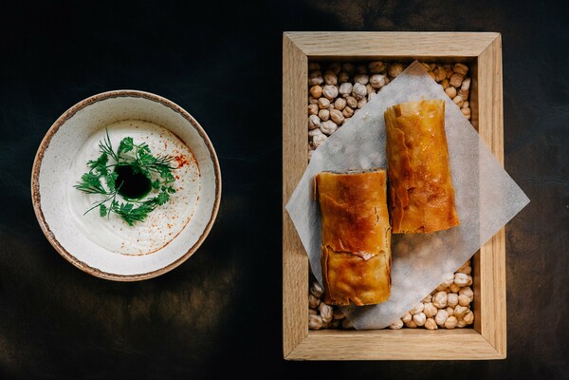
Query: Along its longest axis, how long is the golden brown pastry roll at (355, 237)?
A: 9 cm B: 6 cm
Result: A
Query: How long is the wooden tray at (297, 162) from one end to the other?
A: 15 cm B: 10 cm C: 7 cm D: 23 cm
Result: D
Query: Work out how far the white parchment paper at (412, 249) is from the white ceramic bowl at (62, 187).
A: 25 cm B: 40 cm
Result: A
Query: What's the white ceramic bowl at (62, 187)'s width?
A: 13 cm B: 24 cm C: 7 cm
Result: A
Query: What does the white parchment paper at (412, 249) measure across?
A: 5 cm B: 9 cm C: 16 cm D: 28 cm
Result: C
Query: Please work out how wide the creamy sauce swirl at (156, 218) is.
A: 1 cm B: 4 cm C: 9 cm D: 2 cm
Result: C
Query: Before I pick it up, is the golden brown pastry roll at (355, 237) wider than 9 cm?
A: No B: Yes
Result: A
